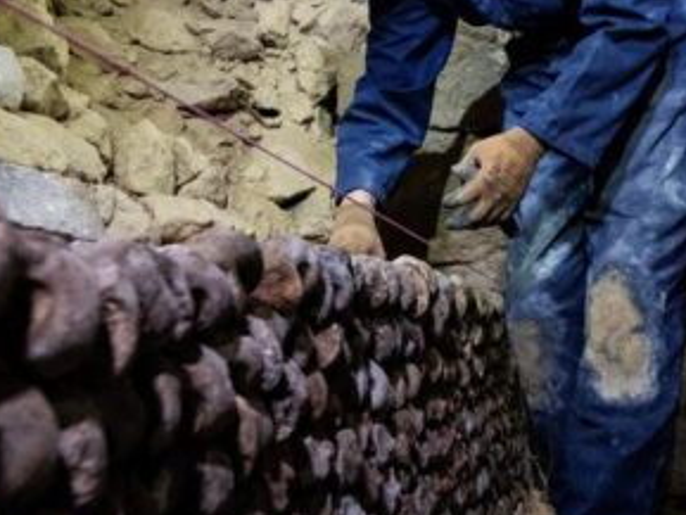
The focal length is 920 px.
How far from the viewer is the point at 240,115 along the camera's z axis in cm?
403

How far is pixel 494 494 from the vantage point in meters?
2.87

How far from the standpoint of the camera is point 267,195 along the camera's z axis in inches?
149

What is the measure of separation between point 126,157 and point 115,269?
8.62ft

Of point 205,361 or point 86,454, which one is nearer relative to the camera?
point 86,454

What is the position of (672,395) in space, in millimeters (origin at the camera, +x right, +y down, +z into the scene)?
(862, 360, 2289)

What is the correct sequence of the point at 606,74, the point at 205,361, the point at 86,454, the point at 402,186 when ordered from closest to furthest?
the point at 86,454
the point at 205,361
the point at 606,74
the point at 402,186

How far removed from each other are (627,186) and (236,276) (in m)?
1.57

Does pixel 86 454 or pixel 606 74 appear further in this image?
pixel 606 74

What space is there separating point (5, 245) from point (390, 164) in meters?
2.18

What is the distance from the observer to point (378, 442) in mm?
1660

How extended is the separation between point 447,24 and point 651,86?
721 mm

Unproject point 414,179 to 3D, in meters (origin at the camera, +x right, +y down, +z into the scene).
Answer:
(0.32, -0.34, 3.91)

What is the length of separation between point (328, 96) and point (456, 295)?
6.53 feet

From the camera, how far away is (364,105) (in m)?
2.87

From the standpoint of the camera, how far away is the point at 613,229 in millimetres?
2370

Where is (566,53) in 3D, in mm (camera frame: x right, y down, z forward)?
(670, -611, 2647)

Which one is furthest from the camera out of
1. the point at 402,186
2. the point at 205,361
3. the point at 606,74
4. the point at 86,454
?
the point at 402,186

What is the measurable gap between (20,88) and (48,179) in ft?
2.03

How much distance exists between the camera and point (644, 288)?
2.27m

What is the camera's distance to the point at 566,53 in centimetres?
265

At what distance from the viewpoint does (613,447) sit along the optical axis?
226 centimetres

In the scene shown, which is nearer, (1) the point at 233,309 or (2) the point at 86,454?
(2) the point at 86,454
